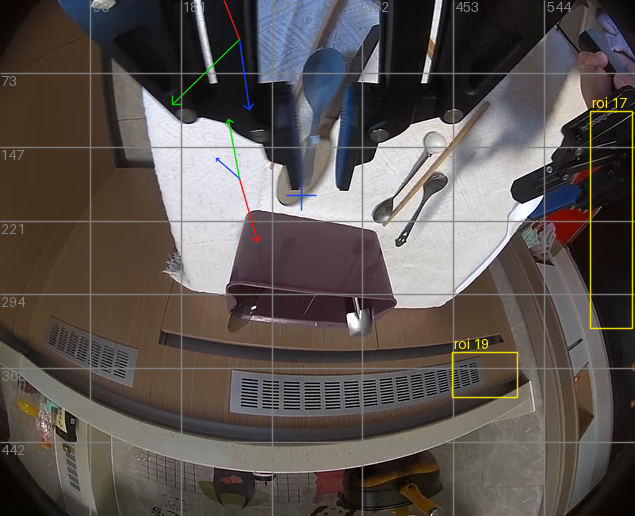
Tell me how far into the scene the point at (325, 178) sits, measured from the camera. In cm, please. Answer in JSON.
{"result_cm": 25.8}
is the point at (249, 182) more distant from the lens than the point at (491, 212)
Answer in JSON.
{"result": false}
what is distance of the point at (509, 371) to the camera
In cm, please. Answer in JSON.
{"result_cm": 47.4}
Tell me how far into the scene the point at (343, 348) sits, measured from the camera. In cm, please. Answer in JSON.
{"result_cm": 45.3}
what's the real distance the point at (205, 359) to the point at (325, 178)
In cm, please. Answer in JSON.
{"result_cm": 36.6}
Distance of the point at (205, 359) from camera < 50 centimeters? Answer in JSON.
{"result": true}
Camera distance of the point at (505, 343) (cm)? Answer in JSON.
{"result_cm": 53.5}
